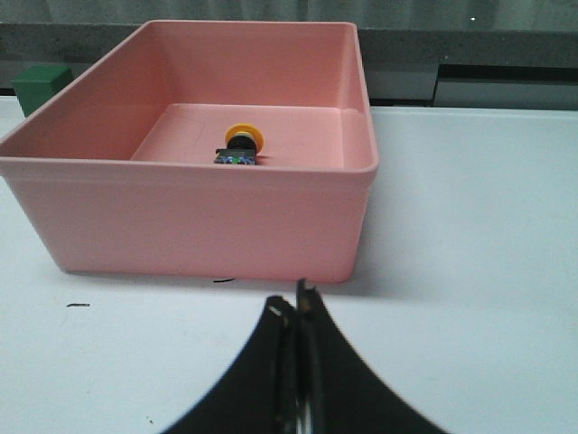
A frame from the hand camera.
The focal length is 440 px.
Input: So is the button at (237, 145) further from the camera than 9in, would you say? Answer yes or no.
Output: yes
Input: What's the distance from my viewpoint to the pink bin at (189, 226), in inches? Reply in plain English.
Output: The depth is 11.4in.
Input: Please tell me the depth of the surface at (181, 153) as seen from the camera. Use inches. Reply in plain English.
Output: Maybe 18.5in.
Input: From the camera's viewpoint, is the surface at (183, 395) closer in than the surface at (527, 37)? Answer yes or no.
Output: yes
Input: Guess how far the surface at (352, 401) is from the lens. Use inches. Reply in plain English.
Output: I'd estimate 2.7in.
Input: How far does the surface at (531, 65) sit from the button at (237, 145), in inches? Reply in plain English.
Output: It's about 14.1in.
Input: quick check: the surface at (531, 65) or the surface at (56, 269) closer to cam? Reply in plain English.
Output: The surface at (56, 269) is closer.
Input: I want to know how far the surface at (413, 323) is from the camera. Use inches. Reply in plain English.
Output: About 11.6in.
